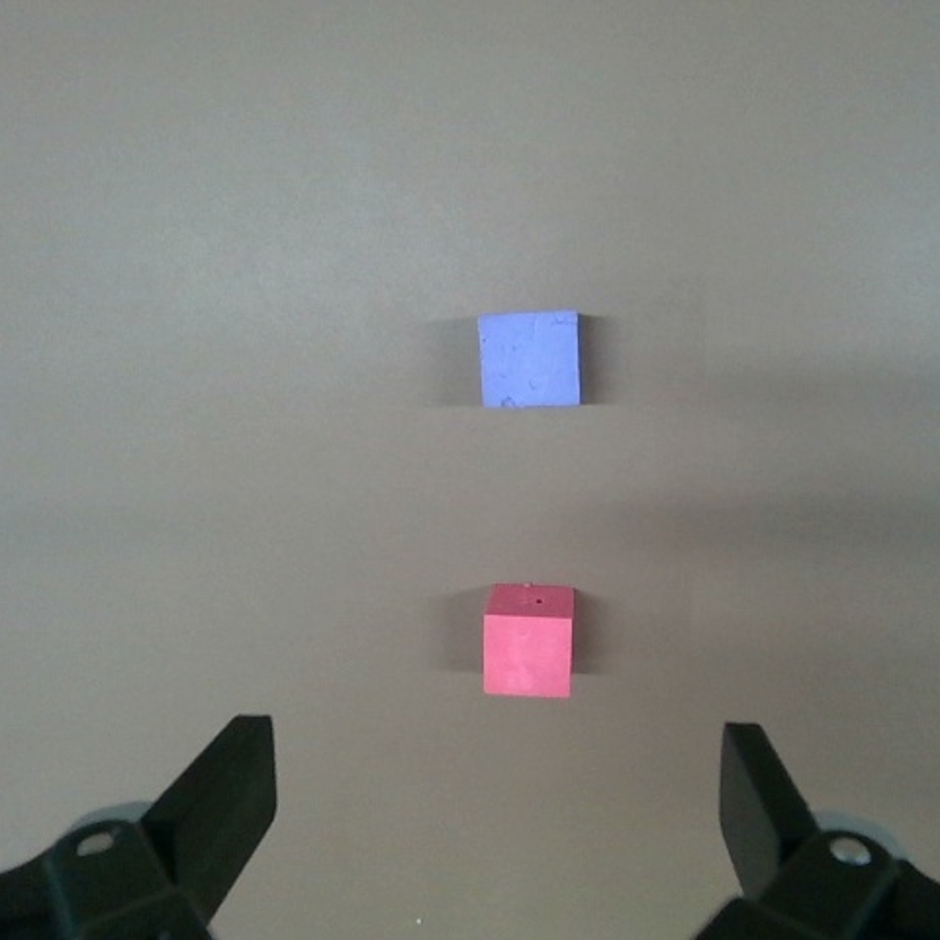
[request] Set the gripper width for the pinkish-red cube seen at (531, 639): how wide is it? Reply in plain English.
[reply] It's about 0.062 m across.
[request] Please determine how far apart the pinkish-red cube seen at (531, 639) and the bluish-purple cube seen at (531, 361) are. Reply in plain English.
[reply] Around 0.188 m, point to point.
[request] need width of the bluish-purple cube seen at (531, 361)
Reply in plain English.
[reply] About 0.063 m across.
